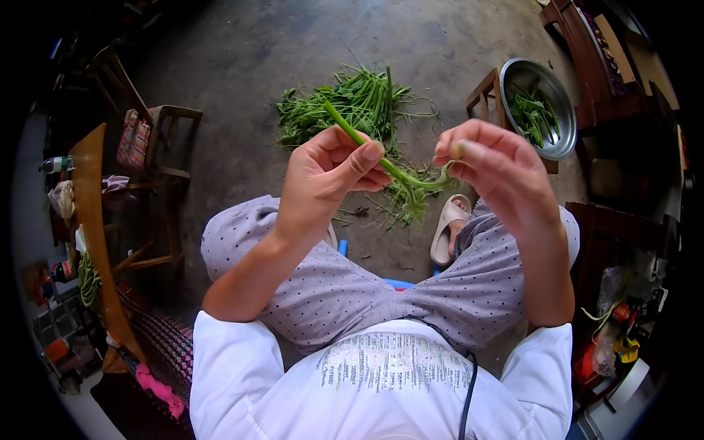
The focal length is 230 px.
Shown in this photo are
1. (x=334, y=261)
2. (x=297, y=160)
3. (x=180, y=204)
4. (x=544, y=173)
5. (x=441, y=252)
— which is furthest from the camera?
(x=180, y=204)

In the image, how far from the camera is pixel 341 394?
18.9 centimetres

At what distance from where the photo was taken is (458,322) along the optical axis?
0.360m

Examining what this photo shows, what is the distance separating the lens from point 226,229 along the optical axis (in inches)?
11.51

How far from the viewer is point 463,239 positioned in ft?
1.827

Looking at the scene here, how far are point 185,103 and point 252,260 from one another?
110.3 cm

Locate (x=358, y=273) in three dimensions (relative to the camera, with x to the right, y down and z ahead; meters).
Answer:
(0.007, 0.117, 0.491)

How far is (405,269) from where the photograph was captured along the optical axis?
808 millimetres

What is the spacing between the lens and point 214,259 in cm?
28.2

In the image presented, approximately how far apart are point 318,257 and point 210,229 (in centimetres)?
21.2

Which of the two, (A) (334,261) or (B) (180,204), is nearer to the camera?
(A) (334,261)

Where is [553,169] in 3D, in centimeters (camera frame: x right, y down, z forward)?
(52.2, -13.4, 41.1)

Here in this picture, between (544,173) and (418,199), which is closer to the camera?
(544,173)

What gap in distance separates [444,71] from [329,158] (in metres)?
0.774

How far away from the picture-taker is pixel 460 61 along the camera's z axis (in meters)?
0.647

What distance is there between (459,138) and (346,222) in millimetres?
655

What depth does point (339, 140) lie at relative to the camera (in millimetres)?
190

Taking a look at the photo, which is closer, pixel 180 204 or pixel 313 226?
pixel 313 226

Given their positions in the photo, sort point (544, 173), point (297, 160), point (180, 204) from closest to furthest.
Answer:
point (544, 173) < point (297, 160) < point (180, 204)

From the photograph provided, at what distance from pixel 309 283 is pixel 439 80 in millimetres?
796

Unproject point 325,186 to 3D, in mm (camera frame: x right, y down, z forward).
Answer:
(-23, -27, 178)

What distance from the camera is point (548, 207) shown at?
4.65 inches

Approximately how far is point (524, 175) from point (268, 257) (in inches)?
8.60
